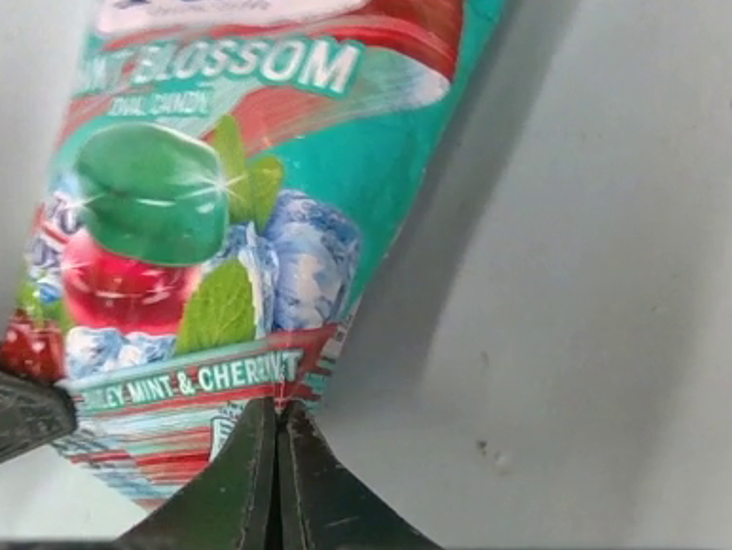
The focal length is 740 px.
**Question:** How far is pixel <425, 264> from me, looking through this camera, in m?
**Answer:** The depth is 0.184 m.

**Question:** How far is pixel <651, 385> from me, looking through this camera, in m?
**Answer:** The depth is 0.160 m.

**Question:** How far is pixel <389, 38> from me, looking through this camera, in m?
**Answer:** The depth is 0.148 m.

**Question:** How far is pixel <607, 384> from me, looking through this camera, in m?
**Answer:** The depth is 0.163 m.

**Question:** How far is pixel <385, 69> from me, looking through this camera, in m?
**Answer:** The depth is 0.147 m.

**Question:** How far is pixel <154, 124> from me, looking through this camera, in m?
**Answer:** The depth is 0.156 m.

